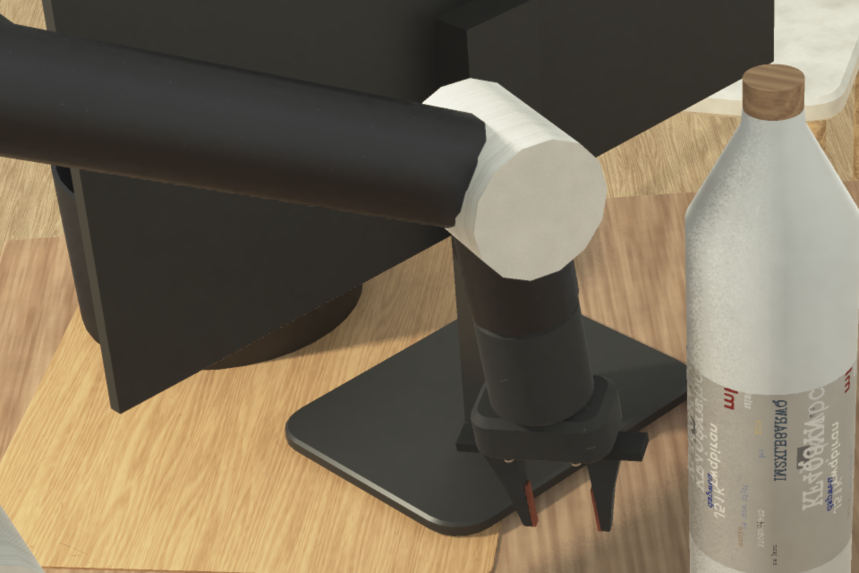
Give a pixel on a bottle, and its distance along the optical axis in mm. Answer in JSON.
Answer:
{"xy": [771, 345], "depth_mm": 1158}

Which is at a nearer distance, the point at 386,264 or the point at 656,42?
the point at 386,264

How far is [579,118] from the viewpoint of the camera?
1406 millimetres

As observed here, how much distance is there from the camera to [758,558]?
4.029 feet

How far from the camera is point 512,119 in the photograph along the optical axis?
102.8cm

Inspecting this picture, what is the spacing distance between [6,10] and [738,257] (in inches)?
116.18

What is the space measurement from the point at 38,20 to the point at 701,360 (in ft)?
9.338

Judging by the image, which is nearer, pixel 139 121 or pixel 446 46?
pixel 139 121

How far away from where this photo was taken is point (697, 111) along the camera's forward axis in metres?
2.482

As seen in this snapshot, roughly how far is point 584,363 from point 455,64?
0.831ft

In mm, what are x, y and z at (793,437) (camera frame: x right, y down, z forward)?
(185, 77, 1187)

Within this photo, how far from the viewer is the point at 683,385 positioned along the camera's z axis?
1442 mm

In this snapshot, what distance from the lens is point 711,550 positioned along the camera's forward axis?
48.99 inches

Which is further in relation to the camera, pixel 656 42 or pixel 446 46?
pixel 656 42

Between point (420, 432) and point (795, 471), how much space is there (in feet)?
0.964

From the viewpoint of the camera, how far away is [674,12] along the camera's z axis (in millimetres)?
1435

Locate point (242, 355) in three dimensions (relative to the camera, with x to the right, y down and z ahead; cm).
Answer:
(-12.2, 4.5, 151.0)

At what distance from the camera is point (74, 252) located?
1.524m
